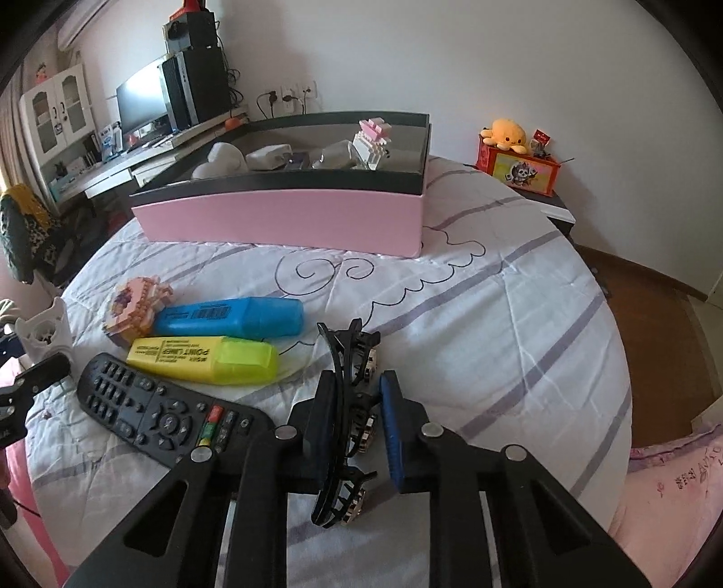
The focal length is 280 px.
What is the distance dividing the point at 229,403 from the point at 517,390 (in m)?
0.13

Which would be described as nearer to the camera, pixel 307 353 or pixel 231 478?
pixel 231 478

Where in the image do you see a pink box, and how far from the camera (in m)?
[289,217], 0.178 m

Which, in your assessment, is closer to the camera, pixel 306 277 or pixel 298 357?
pixel 298 357

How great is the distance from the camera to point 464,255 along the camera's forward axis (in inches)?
6.94

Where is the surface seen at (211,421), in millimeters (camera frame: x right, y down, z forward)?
(-64, 49, 105)

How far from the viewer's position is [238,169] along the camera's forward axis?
0.874ft

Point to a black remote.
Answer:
(167, 410)

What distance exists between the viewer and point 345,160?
217mm

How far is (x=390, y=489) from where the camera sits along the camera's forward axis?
0.297 feet

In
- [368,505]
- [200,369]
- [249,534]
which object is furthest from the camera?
[200,369]

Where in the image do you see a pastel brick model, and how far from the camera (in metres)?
[135,303], 0.140 metres

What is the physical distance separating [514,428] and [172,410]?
0.16m

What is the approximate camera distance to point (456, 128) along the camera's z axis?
956 millimetres

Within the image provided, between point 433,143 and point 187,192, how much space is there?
1173 millimetres

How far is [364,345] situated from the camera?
129 mm

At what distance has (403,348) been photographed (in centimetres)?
13.3

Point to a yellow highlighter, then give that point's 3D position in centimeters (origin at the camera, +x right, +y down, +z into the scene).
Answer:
(204, 357), at (-7.6, 2.4, 12.5)

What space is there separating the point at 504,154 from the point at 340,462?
3.684 ft

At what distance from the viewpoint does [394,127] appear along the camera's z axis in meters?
0.30

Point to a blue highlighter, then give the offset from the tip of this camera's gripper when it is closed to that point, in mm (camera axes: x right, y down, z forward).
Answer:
(235, 317), offset (-64, -33, 8)

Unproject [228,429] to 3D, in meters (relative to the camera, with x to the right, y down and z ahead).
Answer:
(-0.055, 0.052, 0.103)

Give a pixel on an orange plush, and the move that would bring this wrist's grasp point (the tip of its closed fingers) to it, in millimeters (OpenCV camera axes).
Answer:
(508, 131), offset (564, -695, 631)
